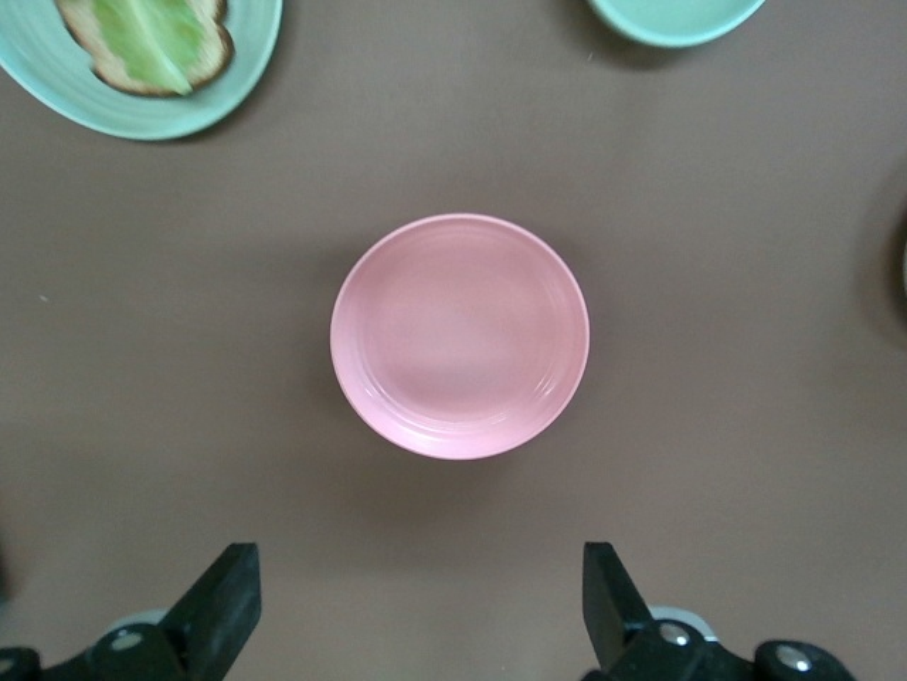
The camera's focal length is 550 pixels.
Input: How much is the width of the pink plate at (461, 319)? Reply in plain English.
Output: Something like 196 mm.
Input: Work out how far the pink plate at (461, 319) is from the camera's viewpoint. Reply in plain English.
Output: Depth: 439 mm.
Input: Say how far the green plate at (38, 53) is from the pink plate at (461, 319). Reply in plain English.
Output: roughly 335 mm
